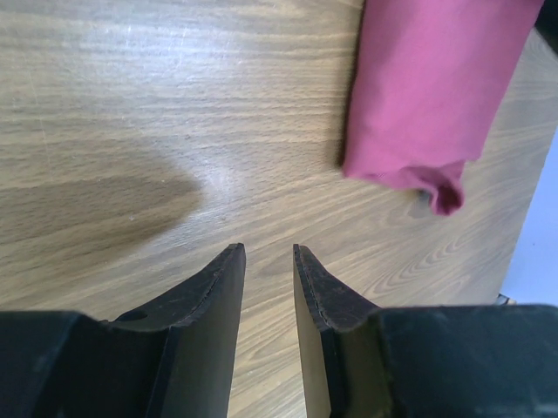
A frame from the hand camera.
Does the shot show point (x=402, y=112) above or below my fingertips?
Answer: above
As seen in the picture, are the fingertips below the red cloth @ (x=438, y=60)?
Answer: yes
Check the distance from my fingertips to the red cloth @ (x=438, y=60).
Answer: 15.6cm
